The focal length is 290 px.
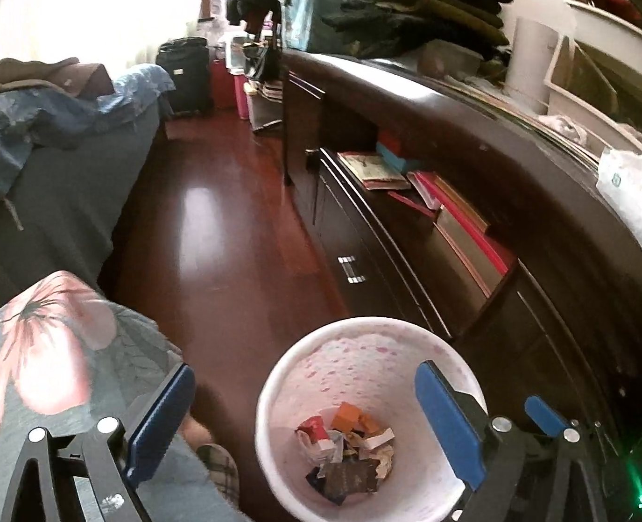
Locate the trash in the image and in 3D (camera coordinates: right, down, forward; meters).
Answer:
[348,449], at (0.046, 0.290, 0.373)

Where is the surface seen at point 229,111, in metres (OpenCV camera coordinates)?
(-0.776, -1.331, 2.179)

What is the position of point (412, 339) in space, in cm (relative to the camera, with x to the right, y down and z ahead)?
(9.8, 8.1, 28.6)

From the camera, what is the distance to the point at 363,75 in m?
0.428

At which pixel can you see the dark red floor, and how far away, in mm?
[215, 225], 1083 mm

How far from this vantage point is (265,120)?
1.681m

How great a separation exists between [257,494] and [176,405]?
1.955 ft

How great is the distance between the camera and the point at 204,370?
67.4 cm

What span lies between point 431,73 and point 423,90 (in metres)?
0.152

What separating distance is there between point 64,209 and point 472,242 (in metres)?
0.849

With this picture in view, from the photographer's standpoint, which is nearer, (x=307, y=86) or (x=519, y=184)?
(x=519, y=184)

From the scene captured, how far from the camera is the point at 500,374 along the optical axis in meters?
0.257

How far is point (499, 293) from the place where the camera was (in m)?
0.258

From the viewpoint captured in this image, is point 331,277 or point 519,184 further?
point 331,277

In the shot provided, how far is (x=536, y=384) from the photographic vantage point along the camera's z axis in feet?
0.666

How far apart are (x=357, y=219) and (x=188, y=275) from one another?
0.619m

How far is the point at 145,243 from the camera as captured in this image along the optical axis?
976 mm

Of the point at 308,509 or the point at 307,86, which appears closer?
the point at 308,509

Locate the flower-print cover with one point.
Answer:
(42, 356)

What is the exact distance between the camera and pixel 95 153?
0.602 m

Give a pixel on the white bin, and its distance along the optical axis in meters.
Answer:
(373, 342), 0.303 meters
